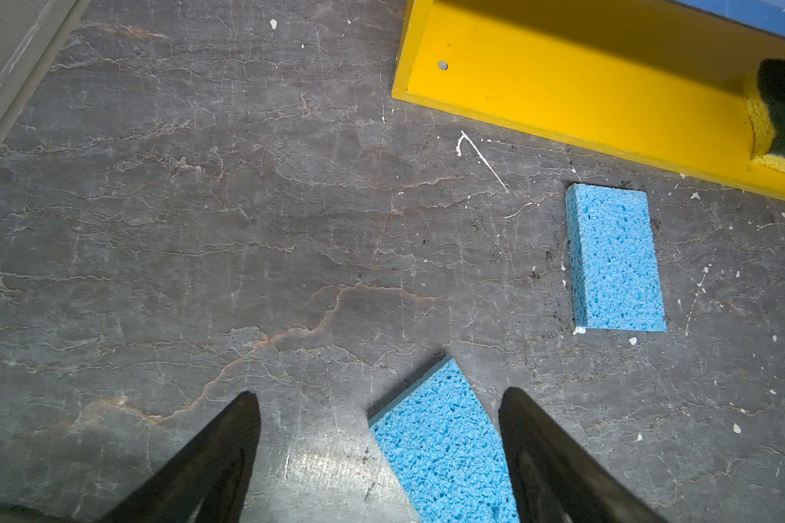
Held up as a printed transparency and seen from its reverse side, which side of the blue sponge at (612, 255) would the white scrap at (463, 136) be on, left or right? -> right
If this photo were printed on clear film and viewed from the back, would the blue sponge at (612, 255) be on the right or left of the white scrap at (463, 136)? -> left
